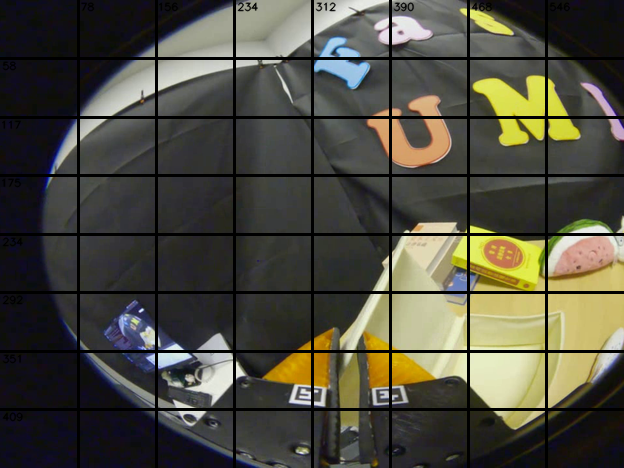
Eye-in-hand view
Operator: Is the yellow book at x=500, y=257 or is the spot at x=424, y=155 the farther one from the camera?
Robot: the spot at x=424, y=155
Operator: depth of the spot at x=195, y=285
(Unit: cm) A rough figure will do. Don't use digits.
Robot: seventy-nine centimetres
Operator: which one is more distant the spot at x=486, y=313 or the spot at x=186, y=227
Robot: the spot at x=186, y=227
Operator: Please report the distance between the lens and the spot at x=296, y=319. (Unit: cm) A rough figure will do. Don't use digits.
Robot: ninety-six centimetres
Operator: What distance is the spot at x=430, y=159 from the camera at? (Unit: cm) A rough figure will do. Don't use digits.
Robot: seventy-one centimetres
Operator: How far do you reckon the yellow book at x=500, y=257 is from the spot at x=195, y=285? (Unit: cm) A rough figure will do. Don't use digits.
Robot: one hundred twelve centimetres
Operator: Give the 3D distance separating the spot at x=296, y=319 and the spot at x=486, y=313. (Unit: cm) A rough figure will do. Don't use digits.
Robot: eighty-three centimetres
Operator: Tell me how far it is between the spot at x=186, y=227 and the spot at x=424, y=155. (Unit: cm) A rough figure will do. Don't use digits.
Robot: one hundred four centimetres
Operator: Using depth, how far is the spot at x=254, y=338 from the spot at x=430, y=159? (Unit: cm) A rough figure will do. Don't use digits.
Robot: one hundred twenty-three centimetres
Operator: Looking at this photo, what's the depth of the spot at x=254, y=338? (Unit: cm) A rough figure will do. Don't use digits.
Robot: eighty-eight centimetres
